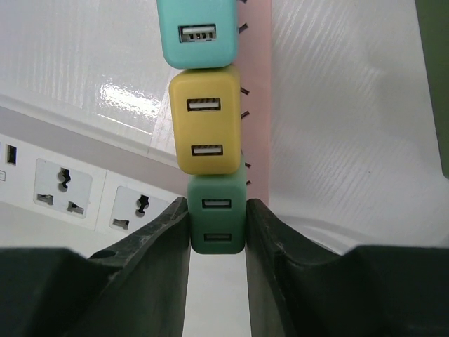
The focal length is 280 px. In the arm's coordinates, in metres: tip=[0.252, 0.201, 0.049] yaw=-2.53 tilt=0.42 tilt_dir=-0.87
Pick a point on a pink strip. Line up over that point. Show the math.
Pink strip: pixel (253, 62)
Spot straight below the gripper: (221, 166)
Error right in the image ≈ 0.017 m
Error up in the image ≈ 0.069 m
Image right, in the arm's axes = (cos(yaw), sin(yaw)) = (cos(-2.53), sin(-2.53)) = (-0.819, -0.574)
Image up, in the arm's axes = (-sin(yaw), cos(yaw)) = (0.574, -0.819)
Move = error right × image right + error up × image up = 0.017 × (-0.819, -0.574) + 0.069 × (0.574, -0.819) = (0.026, -0.066) m
Target = tip + move = (0.252, 0.201) + (0.026, -0.066) = (0.278, 0.135) m
Length of the move = √(0.026² + (-0.066)²) = 0.071 m
Lined up before moving (within 0.02 m)? 0.071 ≥ 0.02, so no
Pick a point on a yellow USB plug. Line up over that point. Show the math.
Yellow USB plug: pixel (205, 95)
Spot straight below the gripper: (221, 166)
Error right in the image ≈ -0.002 m
Error up in the image ≈ 0.061 m
Image right, in the arm's axes = (cos(yaw), sin(yaw)) = (cos(-2.53), sin(-2.53)) = (-0.819, -0.574)
Image up, in the arm's axes = (-sin(yaw), cos(yaw)) = (0.574, -0.819)
Move = error right × image right + error up × image up = -0.002 × (-0.819, -0.574) + 0.061 × (0.574, -0.819) = (0.037, -0.049) m
Target = tip + move = (0.252, 0.201) + (0.037, -0.049) = (0.289, 0.152) m
Length of the move = √(0.037² + (-0.049)²) = 0.061 m
Lined up before moving (within 0.02 m)? 0.061 ≥ 0.02, so no
